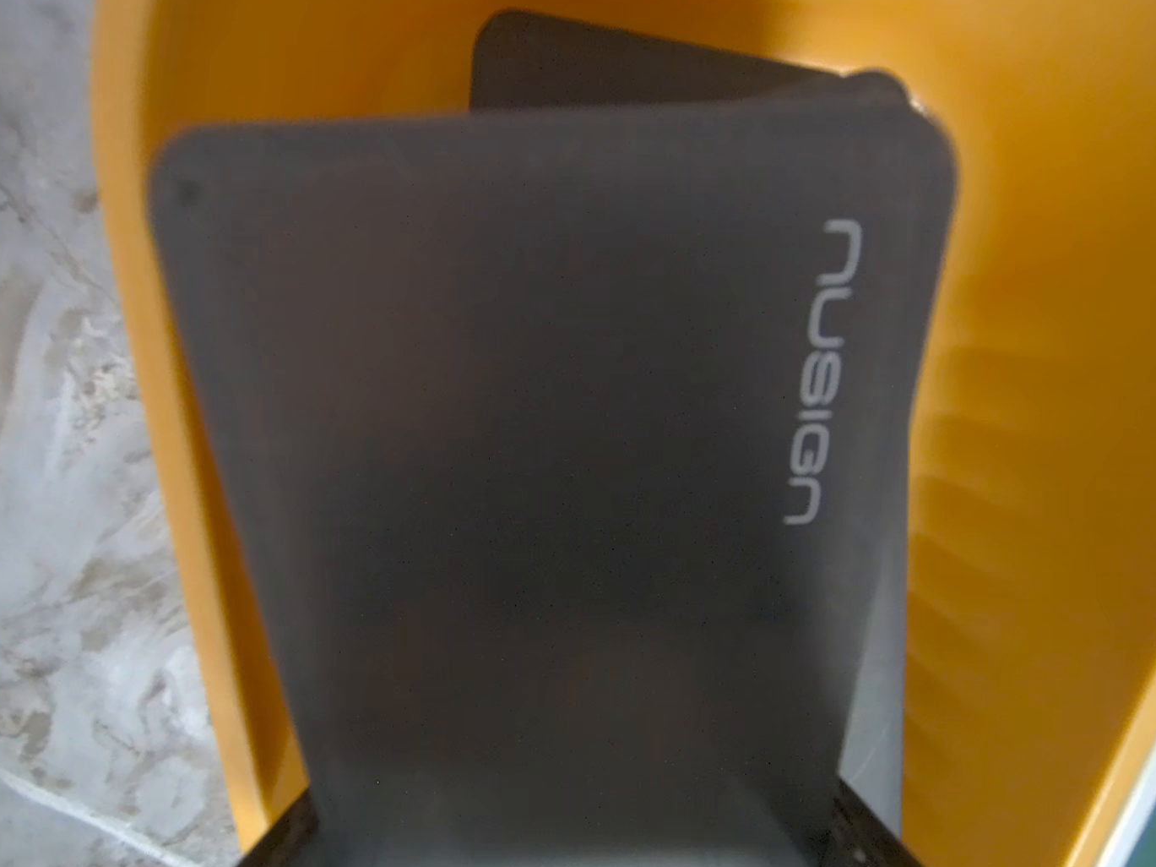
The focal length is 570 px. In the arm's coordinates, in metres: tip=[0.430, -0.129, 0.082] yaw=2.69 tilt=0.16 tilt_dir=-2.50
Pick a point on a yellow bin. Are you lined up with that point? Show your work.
Yellow bin: at (1153, 95)
Going straight down, the gripper lands at: (556, 588)
Offset right in the image ≈ 0.091 m
Offset up in the image ≈ 0.102 m
Image right, in the arm's axes = (cos(yaw), sin(yaw)) = (cos(2.69), sin(2.69)) = (-0.900, 0.436)
Image up, in the arm's axes = (-sin(yaw), cos(yaw)) = (-0.436, -0.900)
Move = offset right × image right + offset up × image up = 0.091 × (-0.900, 0.436) + 0.102 × (-0.436, -0.900) = (-0.126, -0.052) m
New position = tip + move = (0.430, -0.129) + (-0.126, -0.052) = (0.304, -0.181) m
Length of the move = √((-0.126)² + (-0.052)²) = 0.136 m
Lined up (within 0.02 m)? 0.136 ≥ 0.02, so no
